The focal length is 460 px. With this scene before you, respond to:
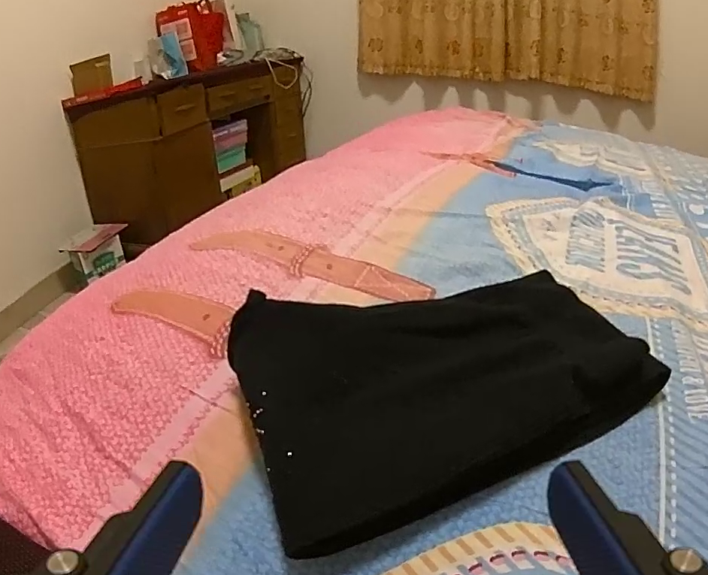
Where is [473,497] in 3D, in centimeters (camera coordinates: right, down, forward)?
(7.0, 12.2, 24.3)

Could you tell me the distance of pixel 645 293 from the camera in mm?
425

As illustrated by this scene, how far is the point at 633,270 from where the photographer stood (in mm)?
466

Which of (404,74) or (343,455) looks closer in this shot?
(343,455)

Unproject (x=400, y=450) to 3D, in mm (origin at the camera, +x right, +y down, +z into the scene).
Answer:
(26, 89, 241)

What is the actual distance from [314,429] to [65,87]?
2.152 metres

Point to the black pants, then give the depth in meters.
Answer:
(431, 404), 0.272 meters

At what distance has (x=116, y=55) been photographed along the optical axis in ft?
6.086

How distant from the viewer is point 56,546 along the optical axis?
210 millimetres

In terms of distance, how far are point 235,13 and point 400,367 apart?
2.618m

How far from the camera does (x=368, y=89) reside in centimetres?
237.1

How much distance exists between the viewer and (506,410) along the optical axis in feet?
0.854

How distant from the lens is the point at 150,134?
5.206 feet

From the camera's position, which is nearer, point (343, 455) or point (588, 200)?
point (343, 455)

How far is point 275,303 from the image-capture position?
1.028 ft

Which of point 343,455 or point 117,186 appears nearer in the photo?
point 343,455

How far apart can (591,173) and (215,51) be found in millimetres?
2090

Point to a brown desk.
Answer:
(183, 155)

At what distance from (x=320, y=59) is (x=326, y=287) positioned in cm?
234.5
